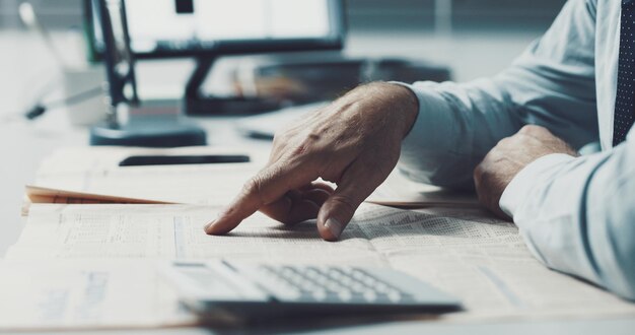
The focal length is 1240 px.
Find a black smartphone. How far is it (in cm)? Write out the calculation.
Location: (182, 159)
Endpoints: (119, 163), (249, 157)
Apparent size = sqrt((249 - 119)**2 + (163 - 157)**2) = 130 px
Actual size ~ 12.3 cm
Depth = focal length * actual size / apparent size = 1240 * 12.3 / 130 = 117.3 cm
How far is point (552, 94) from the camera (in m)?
1.104
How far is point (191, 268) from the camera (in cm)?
74.4
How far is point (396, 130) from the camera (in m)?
0.963
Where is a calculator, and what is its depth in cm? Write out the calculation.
Location: (299, 291)
Endpoints: (169, 281), (460, 304)
Apparent size = sqrt((460 - 169)**2 + (304 - 281)**2) = 292 px
Actual size ~ 16.9 cm
Depth = focal length * actual size / apparent size = 1240 * 16.9 / 292 = 71.8 cm
